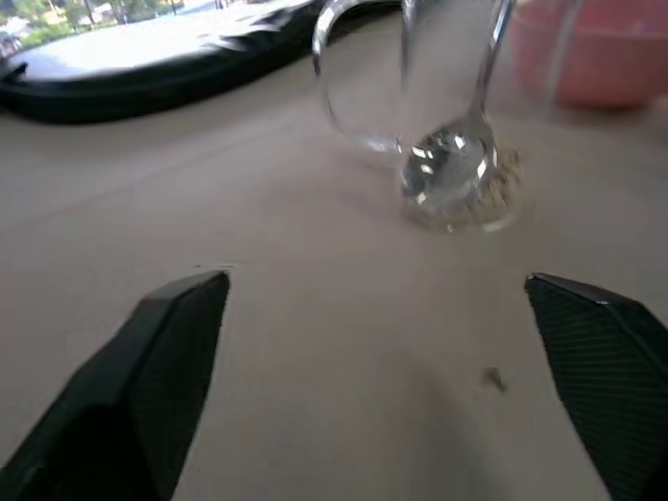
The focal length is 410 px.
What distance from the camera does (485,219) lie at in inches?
8.07

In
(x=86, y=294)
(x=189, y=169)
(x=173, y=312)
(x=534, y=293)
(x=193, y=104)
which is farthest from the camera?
(x=193, y=104)

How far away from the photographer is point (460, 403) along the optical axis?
0.379ft

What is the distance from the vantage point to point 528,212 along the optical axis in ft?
0.678

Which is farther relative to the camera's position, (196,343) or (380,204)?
(380,204)

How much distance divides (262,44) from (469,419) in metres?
0.364

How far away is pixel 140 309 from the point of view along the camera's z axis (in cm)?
7.3

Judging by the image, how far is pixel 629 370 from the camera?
0.067m

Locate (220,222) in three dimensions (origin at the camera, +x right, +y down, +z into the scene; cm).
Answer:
(-6.2, -1.6, 21.9)

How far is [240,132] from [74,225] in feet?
0.437

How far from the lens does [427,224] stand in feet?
0.680

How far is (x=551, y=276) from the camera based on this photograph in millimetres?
100

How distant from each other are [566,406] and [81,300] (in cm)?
18.4

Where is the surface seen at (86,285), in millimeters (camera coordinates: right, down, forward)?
(-114, 14, 187)

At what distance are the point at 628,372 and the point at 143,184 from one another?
260 mm

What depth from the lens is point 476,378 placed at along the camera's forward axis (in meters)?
0.120

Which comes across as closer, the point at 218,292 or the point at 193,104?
the point at 218,292

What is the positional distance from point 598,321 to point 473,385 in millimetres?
51

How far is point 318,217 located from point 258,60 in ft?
0.734

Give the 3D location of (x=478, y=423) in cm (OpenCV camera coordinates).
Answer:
(3.7, 4.5, 11.0)

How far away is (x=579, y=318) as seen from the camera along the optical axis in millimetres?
80

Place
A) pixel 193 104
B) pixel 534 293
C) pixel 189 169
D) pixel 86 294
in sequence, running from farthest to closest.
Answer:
pixel 193 104
pixel 189 169
pixel 86 294
pixel 534 293

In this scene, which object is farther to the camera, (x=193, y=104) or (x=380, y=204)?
(x=193, y=104)
